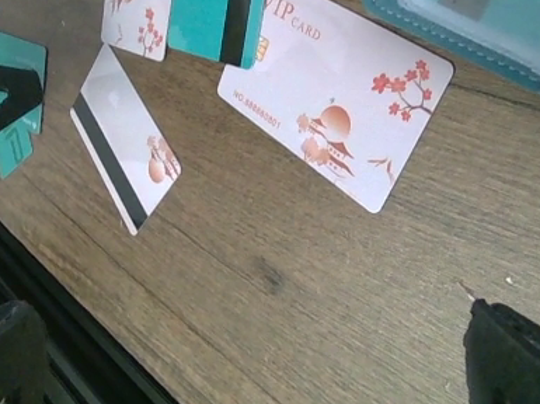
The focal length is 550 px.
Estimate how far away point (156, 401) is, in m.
0.28
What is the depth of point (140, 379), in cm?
28.8
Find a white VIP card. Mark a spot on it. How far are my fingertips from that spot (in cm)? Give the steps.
Where the fingertips would meet: pixel (256, 336), depth ~ 9.5 cm
White VIP card: pixel (348, 93), depth ~ 18.2 cm
Ahead = object depth - fingertip depth = 18.2 - 9.5 = 8.7 cm
Right of the fingertips ~ 3.2 cm
Down from the fingertips ~ -5.0 cm
Straight-line distance = sqrt(ahead**2 + right**2 + down**2) = sqrt(8.7**2 + 3.2**2 + (-5.0)**2) = 10.5 cm
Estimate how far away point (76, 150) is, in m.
0.31
